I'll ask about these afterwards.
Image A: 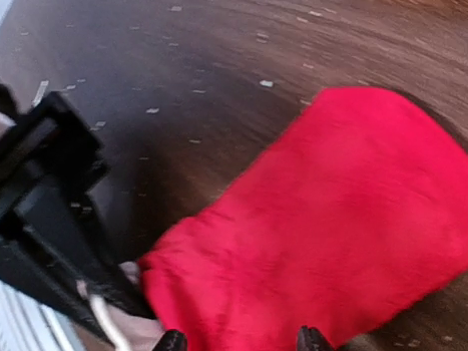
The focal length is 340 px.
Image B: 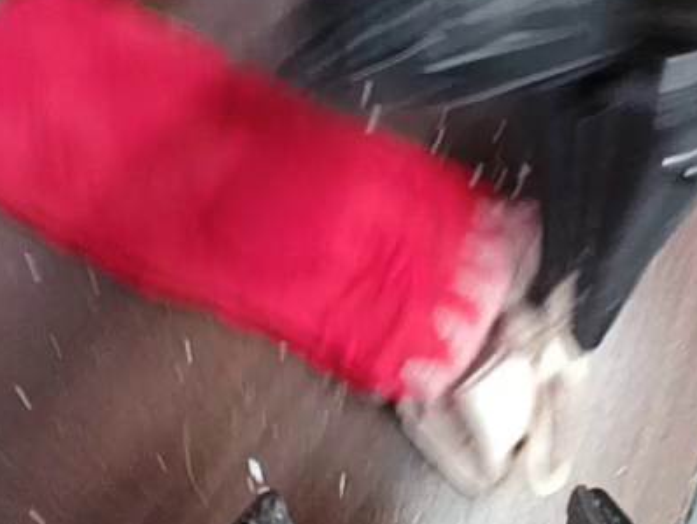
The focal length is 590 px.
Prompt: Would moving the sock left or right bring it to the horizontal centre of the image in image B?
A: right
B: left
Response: A

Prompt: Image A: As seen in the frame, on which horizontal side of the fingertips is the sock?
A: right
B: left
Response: A

